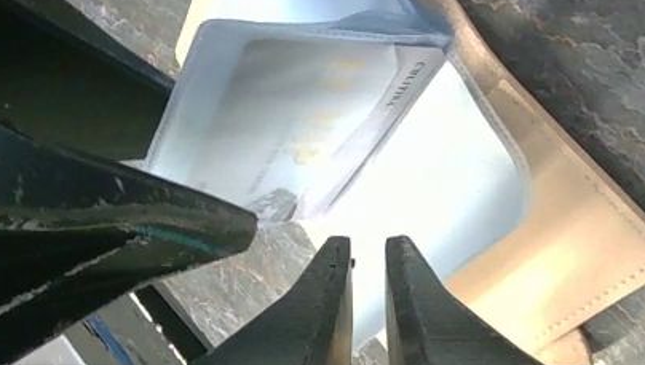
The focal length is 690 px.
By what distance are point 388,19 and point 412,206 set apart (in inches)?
2.17

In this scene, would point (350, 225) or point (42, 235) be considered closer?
point (42, 235)

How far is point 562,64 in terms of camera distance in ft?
0.515

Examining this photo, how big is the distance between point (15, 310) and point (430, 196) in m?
0.109

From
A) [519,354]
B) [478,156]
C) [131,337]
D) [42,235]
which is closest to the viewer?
[519,354]

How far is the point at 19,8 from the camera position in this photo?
13.0 cm

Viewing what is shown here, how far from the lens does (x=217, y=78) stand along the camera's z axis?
14.5cm

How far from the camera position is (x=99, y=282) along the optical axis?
0.153 m

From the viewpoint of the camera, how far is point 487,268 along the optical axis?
189 millimetres

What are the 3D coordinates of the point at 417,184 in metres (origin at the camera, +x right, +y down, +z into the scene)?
(0.028, 0.000, 0.197)

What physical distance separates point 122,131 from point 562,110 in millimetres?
106

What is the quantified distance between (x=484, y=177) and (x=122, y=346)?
30.3 centimetres

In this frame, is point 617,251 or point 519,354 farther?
point 617,251

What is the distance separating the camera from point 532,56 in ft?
0.531

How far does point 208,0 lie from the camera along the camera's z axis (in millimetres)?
242

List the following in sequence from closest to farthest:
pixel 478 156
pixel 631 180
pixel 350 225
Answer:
1. pixel 631 180
2. pixel 478 156
3. pixel 350 225

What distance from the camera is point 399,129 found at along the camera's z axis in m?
0.194

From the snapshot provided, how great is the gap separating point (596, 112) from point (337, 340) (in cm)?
9.7

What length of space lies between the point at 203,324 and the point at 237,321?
0.106ft

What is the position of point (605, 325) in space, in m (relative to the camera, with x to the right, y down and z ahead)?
(0.074, 0.037, 0.175)

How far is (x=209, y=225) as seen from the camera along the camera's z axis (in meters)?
0.152

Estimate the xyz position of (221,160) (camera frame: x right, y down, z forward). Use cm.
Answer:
(-2.5, -0.6, 17.3)

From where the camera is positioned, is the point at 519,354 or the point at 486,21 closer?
the point at 519,354
